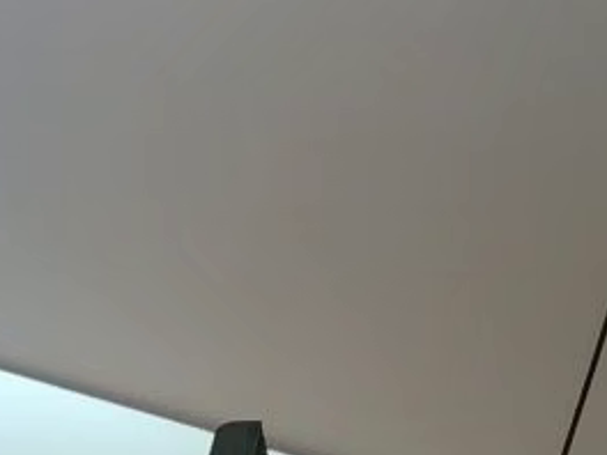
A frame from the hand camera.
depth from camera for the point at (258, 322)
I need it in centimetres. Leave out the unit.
64.2
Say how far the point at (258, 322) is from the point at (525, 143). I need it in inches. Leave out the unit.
8.9
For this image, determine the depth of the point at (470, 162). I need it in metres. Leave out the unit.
0.551
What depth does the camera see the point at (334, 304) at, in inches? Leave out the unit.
24.3
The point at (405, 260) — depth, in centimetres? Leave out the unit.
58.7
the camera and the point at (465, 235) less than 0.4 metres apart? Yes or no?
no
